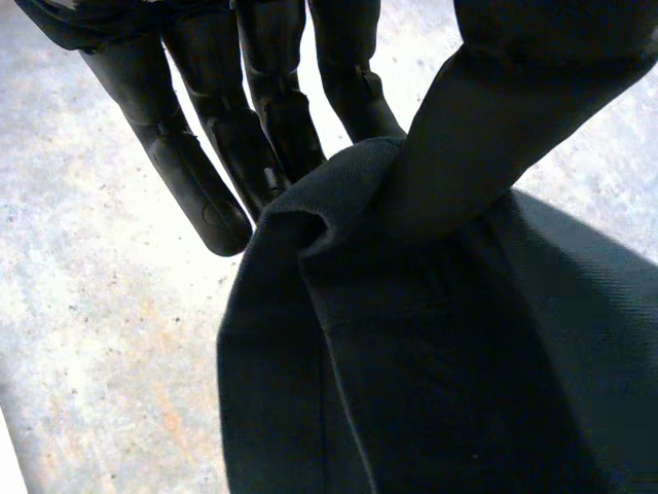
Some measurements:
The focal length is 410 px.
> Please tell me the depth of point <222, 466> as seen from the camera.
646 millimetres
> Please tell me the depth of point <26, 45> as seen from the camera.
896 millimetres
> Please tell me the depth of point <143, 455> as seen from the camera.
640 millimetres
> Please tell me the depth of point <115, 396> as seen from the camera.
666 millimetres
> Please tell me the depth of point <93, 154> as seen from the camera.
819 millimetres
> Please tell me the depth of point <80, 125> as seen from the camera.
841 millimetres
